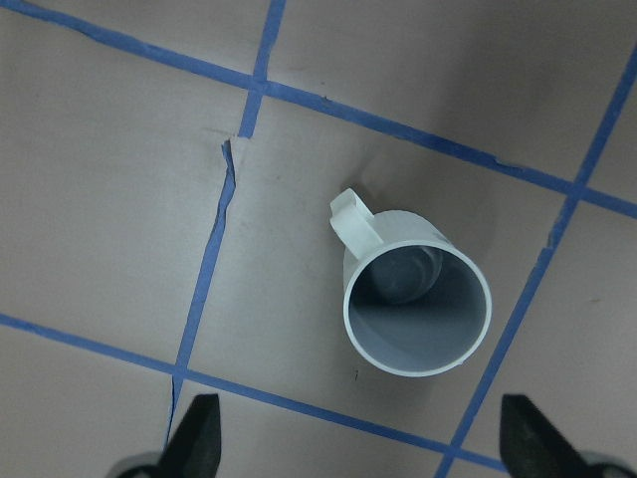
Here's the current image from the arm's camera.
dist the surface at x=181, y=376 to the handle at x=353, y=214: 22.1 centimeters
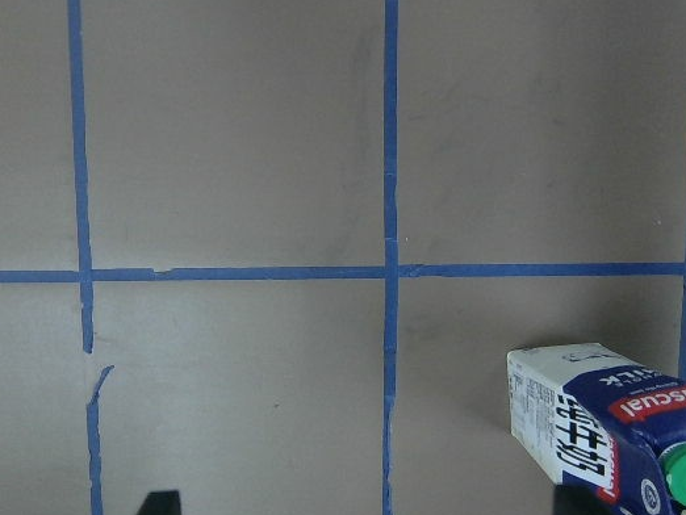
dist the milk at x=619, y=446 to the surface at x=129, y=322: 36.1 centimeters
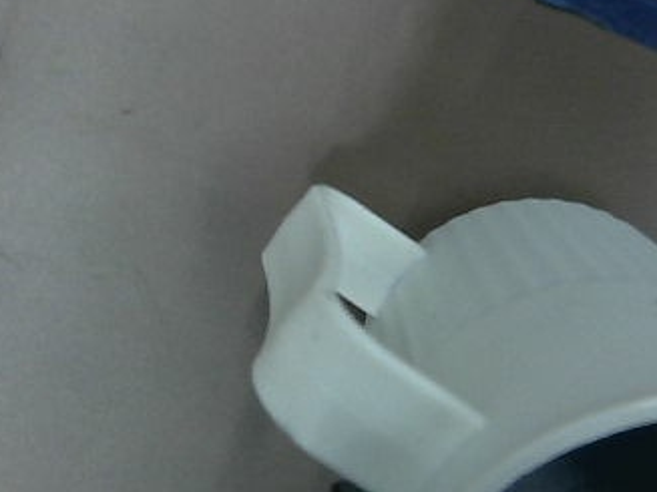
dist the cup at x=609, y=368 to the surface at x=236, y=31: 10.3 centimeters
